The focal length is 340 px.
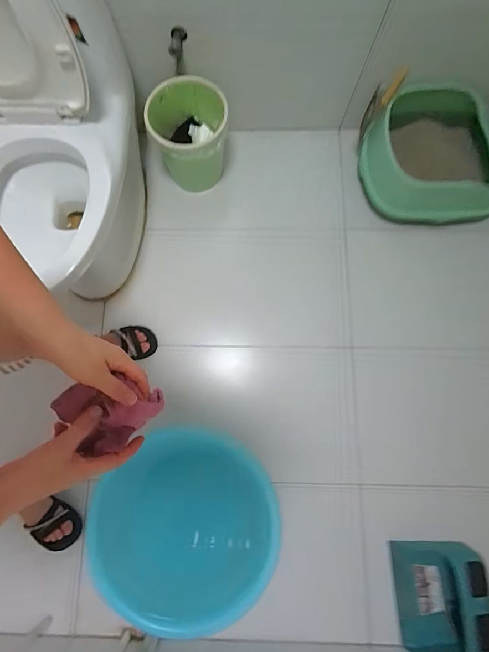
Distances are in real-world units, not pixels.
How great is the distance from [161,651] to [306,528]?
535 millimetres

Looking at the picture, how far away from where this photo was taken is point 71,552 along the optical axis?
111.3 cm

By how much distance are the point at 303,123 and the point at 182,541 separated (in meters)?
1.318

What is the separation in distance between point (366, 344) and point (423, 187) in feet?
1.591

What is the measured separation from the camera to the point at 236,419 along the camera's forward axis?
1.181 m

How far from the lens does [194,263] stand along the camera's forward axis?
3.780 ft

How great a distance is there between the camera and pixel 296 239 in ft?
3.807

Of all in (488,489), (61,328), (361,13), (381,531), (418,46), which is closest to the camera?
(61,328)

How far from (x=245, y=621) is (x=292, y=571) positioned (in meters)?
0.193

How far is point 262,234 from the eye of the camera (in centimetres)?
115.1

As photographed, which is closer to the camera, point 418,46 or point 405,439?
point 418,46

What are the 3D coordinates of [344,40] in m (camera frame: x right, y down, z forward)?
(0.247, -0.710, 0.833)

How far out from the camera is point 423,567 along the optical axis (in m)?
0.945

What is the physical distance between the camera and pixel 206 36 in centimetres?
82.6

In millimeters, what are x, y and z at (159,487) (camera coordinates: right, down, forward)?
(-239, 450, 937)

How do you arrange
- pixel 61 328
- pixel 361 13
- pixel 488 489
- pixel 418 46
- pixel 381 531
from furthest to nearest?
pixel 381 531
pixel 488 489
pixel 418 46
pixel 361 13
pixel 61 328

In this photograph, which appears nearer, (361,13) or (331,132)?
(361,13)

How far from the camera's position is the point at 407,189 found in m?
1.006

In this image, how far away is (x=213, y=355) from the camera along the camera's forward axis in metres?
1.100

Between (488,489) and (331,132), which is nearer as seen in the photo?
(488,489)

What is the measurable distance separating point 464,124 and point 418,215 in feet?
1.114

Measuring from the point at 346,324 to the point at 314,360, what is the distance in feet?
0.544

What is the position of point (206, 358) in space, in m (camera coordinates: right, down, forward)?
(-0.126, 0.106, 1.101)
